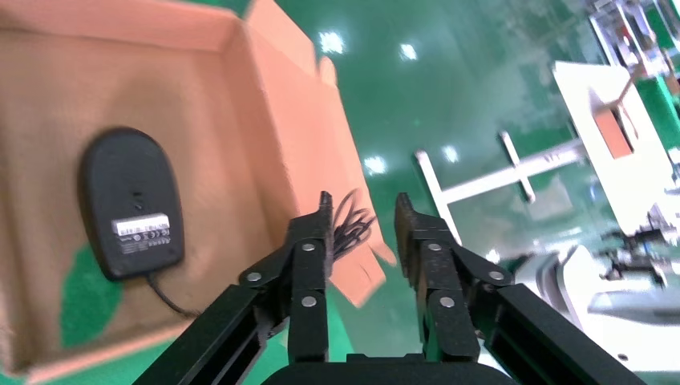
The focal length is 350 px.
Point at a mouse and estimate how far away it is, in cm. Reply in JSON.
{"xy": [131, 204], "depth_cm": 26.1}
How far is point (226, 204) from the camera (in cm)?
32.8
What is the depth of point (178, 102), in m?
0.326
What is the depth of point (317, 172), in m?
0.381
